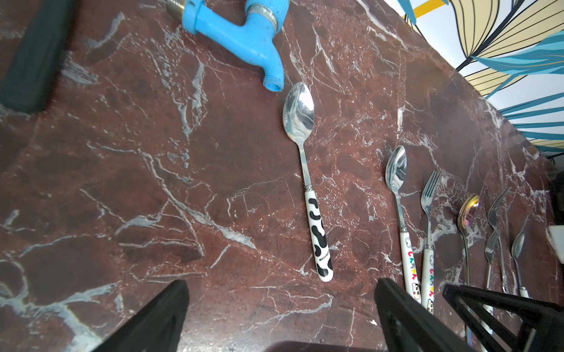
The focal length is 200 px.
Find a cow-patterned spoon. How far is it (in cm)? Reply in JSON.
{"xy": [298, 116], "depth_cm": 19.2}
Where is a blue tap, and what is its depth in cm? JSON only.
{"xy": [247, 39], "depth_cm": 17.4}
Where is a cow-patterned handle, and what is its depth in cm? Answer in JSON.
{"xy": [322, 255], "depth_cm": 18.7}
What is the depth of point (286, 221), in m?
0.19
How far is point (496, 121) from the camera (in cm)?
40.5
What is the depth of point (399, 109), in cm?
28.2
